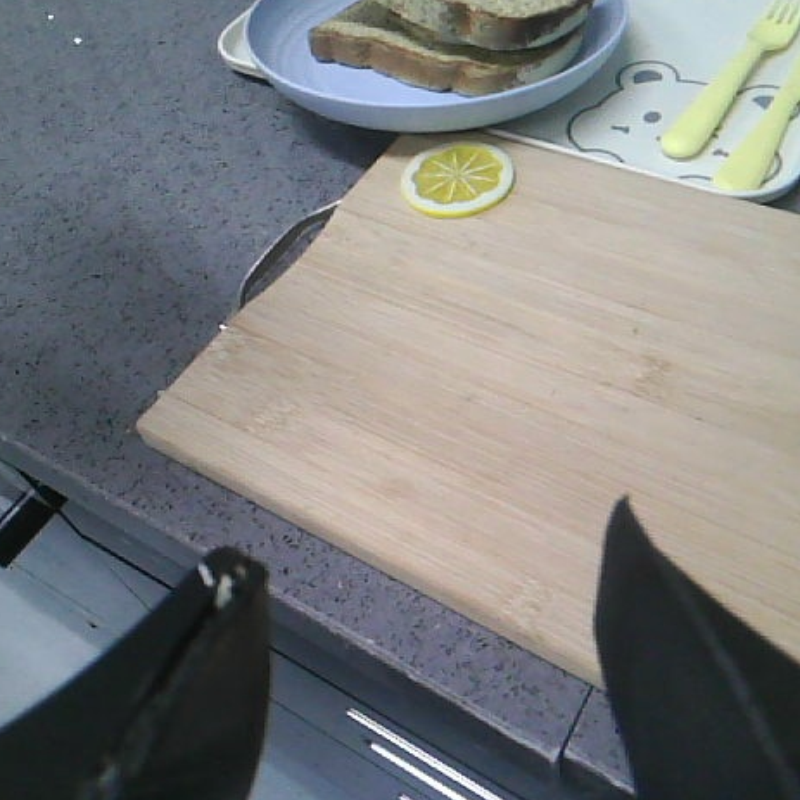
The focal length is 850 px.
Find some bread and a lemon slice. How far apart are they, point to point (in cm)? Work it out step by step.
Bread: at (486, 11), depth ≈ 44.2 cm
Lemon slice: at (455, 178), depth ≈ 43.9 cm
Offset in the image plane ≈ 8.8 cm
Depth offset = 44.2 − 43.9 = 0.3 cm
Total distance = √(offset in the image plane² + depth offset²) = √(8.8² + 0.3²) = 8.8 cm
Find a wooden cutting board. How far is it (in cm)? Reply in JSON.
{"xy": [443, 394], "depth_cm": 35.9}
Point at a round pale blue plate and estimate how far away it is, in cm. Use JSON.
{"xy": [443, 109], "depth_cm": 43.2}
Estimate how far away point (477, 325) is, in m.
0.380
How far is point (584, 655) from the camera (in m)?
0.286
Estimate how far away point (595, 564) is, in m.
0.304
